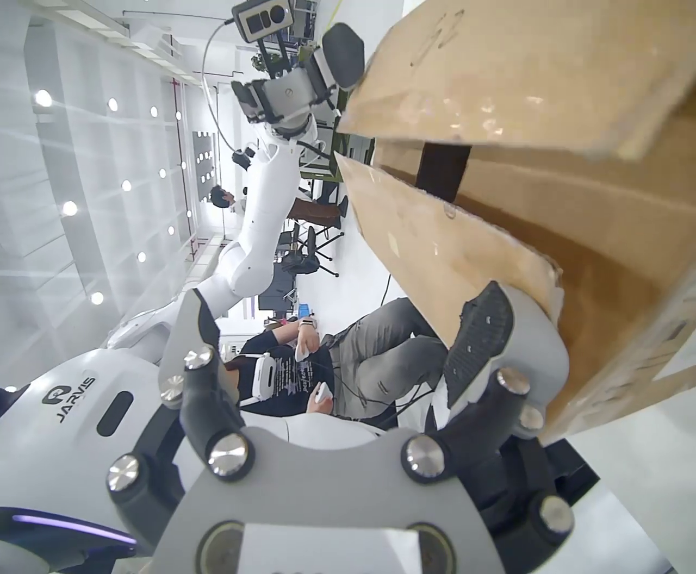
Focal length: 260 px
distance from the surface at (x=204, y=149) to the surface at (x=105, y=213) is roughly 2689 mm
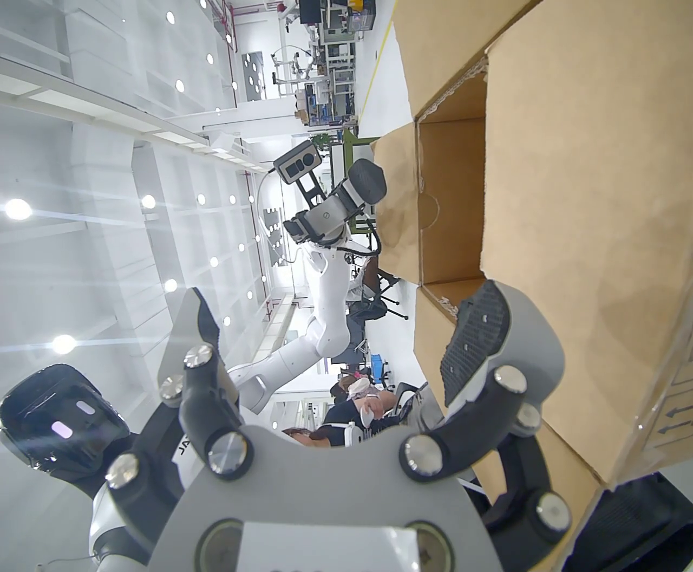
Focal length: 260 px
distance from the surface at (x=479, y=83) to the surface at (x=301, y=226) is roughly 239 mm
